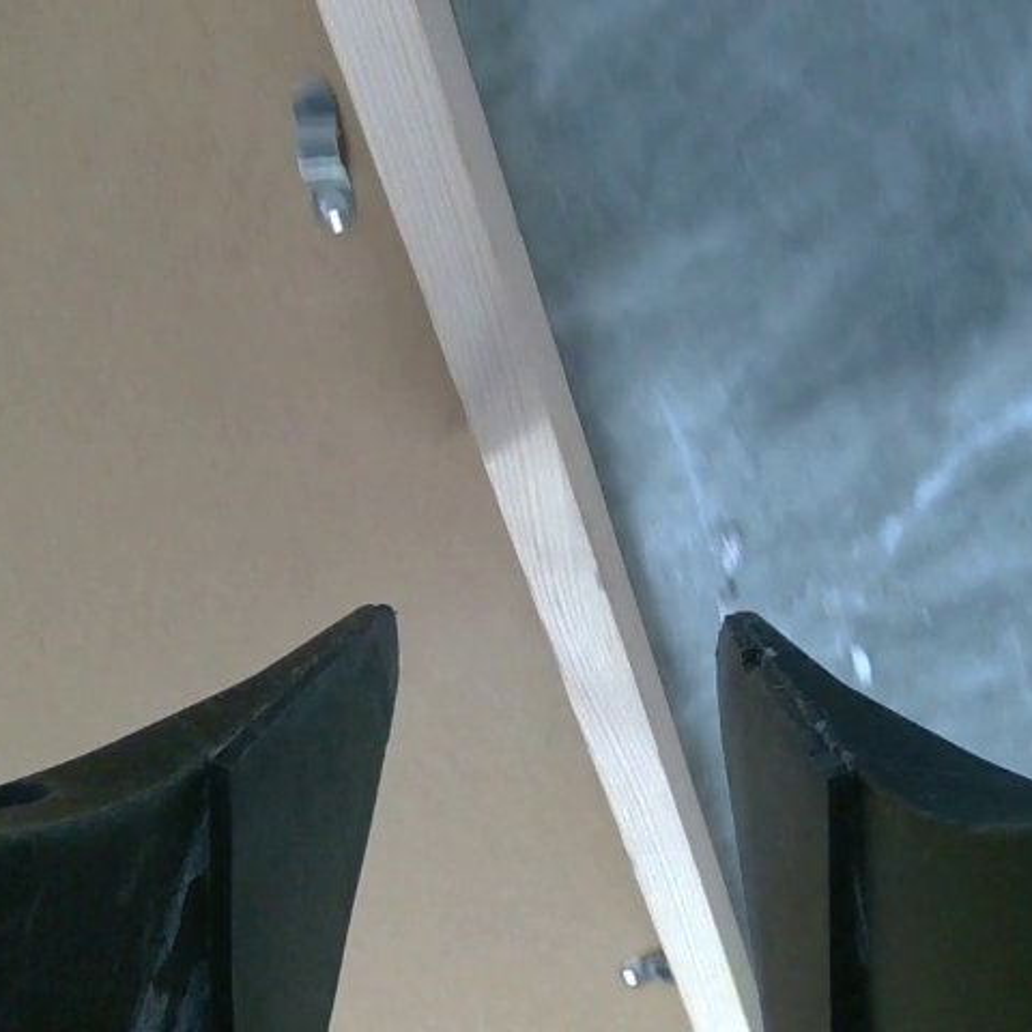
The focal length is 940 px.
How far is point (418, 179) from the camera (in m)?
0.150
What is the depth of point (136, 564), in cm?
20.0
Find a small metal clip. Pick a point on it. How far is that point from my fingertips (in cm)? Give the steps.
Where the fingertips would meet: pixel (557, 629), depth ≈ 14.9 cm
Small metal clip: pixel (312, 102), depth ≈ 15.6 cm
Ahead = object depth − fingertip depth = 15.6 − 14.9 = 0.7 cm
Right of the fingertips ≈ -4.1 cm
Down from the fingertips ≈ -8.7 cm
Straight-line distance = √(ahead² + right² + down²) = √(0.7² + (-4.1)² + (-8.7)²) = 9.6 cm
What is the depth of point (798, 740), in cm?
9.2
